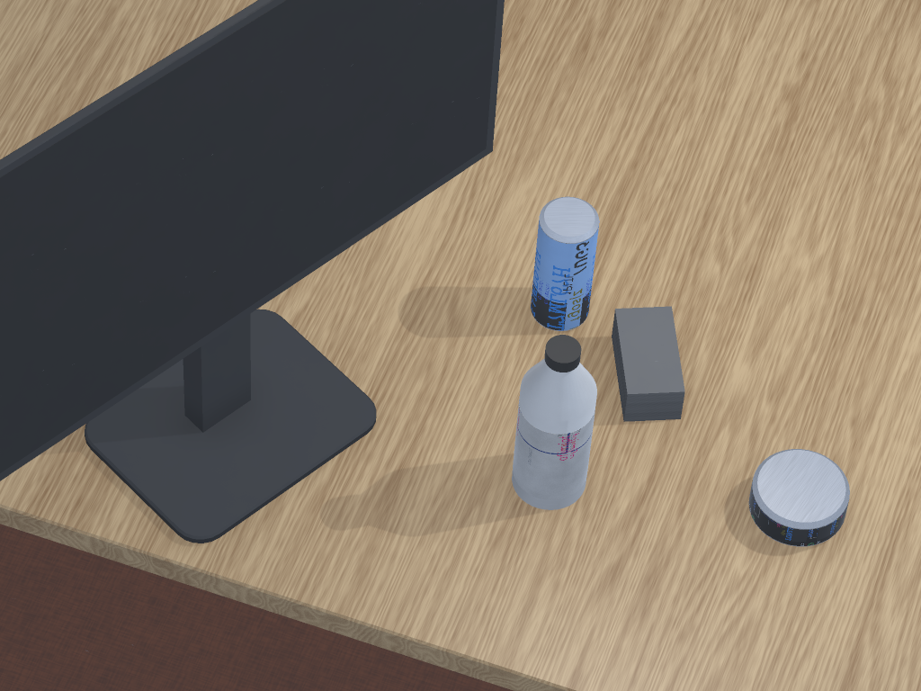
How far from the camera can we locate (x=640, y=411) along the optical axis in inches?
121.66

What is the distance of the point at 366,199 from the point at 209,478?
0.923ft

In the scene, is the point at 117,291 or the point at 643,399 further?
the point at 643,399

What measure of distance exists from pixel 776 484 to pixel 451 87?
44.5cm

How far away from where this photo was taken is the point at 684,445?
10.128 ft

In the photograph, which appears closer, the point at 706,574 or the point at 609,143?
the point at 706,574

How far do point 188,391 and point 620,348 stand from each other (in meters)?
0.387

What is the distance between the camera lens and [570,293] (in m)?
3.112

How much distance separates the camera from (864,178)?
129.36 inches

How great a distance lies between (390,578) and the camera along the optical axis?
2988 millimetres

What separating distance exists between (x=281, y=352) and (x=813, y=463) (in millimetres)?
484

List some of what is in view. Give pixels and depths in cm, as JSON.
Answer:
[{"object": "monitor", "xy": [219, 234], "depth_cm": 284.6}, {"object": "bottle", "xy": [554, 427], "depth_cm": 294.2}]

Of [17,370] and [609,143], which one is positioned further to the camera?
[609,143]

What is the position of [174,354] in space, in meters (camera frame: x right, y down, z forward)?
(-0.240, 0.008, 2.918)

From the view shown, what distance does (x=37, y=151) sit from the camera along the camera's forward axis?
2.587m

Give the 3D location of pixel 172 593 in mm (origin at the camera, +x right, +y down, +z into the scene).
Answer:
(-326, 280, 3940)

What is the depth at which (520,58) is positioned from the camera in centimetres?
336.0

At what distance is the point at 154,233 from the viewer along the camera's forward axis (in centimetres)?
277.4
